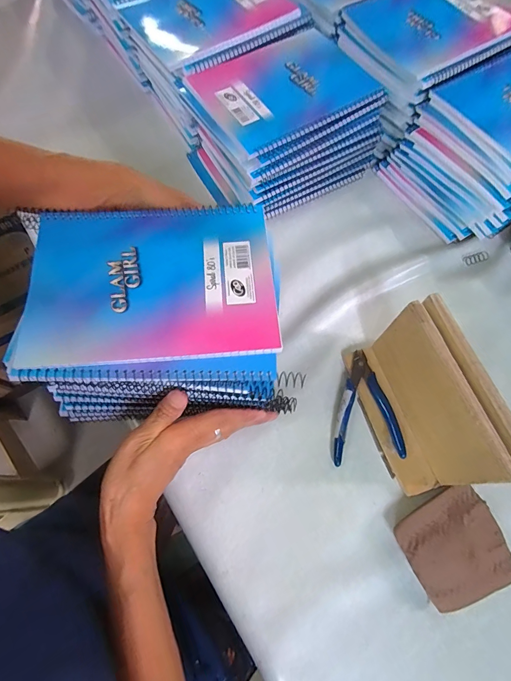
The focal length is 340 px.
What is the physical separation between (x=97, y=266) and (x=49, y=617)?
25.7 cm

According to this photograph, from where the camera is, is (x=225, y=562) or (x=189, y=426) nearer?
(x=189, y=426)

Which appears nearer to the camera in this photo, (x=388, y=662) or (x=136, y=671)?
(x=136, y=671)

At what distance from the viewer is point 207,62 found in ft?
1.441

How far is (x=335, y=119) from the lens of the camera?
41.7cm

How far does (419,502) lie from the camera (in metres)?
0.330

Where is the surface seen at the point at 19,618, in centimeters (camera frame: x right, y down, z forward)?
(-14.8, 17.5, 20.9)

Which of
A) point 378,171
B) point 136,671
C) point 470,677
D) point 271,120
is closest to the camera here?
point 136,671

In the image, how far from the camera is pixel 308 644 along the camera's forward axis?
0.291 m

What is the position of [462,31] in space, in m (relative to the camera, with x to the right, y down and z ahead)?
(0.266, -0.395, 0.455)

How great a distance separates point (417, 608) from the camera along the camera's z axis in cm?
30.3

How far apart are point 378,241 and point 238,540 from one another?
1.312 ft

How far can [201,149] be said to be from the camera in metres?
0.507

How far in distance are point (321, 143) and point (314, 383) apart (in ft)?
0.959

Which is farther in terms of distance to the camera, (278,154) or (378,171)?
(378,171)

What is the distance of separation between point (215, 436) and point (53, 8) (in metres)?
0.856

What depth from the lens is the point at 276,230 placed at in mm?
463

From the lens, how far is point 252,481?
1.115ft

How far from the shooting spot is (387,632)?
297 mm

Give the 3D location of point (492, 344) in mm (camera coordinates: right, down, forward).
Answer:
(284, 7, 410)

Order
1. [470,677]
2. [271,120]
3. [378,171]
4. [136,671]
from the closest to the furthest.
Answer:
1. [136,671]
2. [470,677]
3. [271,120]
4. [378,171]

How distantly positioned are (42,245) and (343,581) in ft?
1.320

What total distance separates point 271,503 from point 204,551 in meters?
0.078
